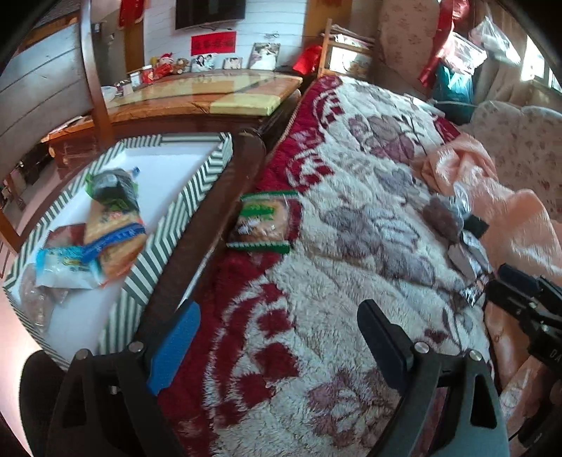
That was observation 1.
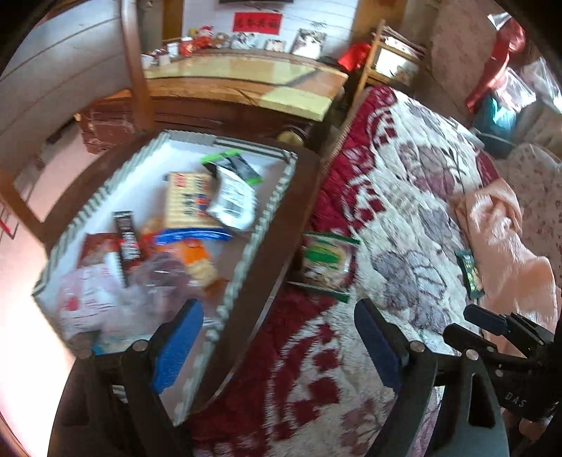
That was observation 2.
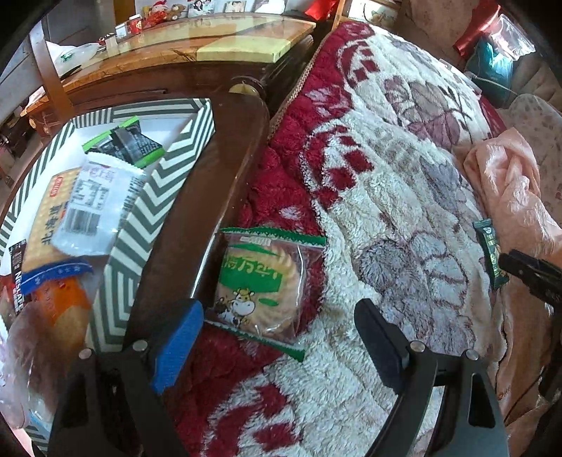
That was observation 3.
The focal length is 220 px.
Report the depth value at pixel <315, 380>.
112 millimeters.
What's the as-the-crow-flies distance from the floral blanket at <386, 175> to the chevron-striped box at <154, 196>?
201 millimeters.
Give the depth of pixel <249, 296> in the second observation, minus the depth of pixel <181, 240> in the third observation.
66 millimeters.
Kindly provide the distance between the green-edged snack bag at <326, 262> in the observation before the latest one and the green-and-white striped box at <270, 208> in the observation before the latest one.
79 millimeters.
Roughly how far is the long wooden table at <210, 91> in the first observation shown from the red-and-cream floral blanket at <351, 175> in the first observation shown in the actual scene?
603 millimeters.
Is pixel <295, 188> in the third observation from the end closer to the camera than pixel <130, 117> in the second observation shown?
Yes.
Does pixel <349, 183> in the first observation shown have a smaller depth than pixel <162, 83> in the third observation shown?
Yes.
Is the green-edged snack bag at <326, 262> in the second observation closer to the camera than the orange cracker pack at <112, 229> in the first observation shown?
No.
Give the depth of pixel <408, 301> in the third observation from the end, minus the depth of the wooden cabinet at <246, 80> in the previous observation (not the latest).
-359 millimeters.
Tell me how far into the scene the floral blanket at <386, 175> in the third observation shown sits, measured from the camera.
188 millimeters.
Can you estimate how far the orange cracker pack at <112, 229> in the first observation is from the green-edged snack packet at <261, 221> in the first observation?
139 millimeters.
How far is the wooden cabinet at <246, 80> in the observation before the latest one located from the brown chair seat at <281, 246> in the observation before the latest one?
604 millimeters.
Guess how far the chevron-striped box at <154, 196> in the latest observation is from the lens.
112 millimeters.
